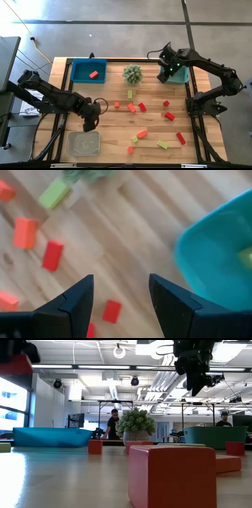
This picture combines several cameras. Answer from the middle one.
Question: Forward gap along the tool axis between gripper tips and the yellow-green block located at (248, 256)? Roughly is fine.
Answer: 12 centimeters

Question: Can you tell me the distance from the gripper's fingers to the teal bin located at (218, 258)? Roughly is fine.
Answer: 24 centimeters

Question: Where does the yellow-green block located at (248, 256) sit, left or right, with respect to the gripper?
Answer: right

